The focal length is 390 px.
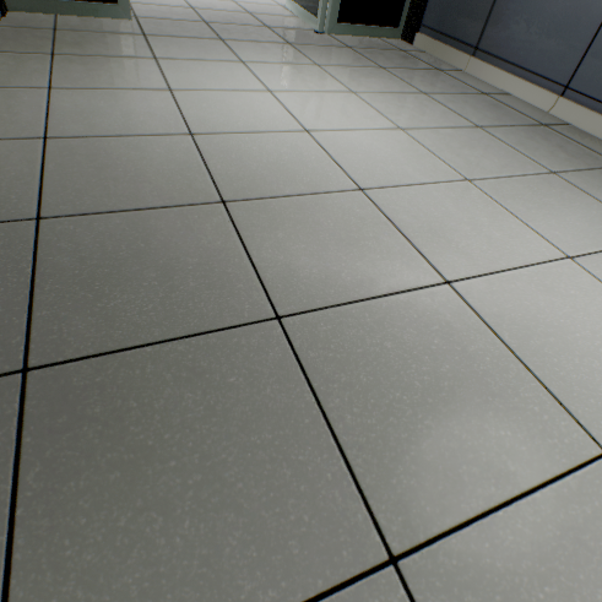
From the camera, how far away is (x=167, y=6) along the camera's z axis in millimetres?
3126

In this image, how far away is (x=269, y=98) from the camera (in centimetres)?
192

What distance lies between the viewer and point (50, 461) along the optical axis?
0.63 meters

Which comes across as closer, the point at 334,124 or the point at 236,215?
the point at 236,215

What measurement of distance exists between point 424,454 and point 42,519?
0.62m

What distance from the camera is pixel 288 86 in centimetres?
210

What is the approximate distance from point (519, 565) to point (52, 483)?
73 cm

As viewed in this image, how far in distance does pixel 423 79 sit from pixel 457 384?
2478mm

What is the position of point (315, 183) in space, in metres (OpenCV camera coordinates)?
(0.05, -0.42, 1.38)

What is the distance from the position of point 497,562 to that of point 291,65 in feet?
8.55

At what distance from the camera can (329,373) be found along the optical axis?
0.82 metres

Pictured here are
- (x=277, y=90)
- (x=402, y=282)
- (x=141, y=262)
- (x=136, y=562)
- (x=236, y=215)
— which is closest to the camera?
(x=136, y=562)

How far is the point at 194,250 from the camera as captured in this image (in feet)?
3.38

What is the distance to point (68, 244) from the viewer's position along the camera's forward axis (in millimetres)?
978

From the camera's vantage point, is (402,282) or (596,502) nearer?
(596,502)

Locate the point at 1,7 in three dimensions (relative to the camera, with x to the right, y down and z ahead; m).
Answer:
(-1.79, -1.75, 2.26)

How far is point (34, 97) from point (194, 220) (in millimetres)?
1069

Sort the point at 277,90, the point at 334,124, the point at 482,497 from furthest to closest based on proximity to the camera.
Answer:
1. the point at 277,90
2. the point at 334,124
3. the point at 482,497

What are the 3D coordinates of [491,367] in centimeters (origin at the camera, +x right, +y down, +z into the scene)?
(43, 15, 90)

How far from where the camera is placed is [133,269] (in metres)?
0.95

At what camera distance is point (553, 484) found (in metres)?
0.72

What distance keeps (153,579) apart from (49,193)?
1043 mm

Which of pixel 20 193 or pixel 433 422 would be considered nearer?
pixel 433 422
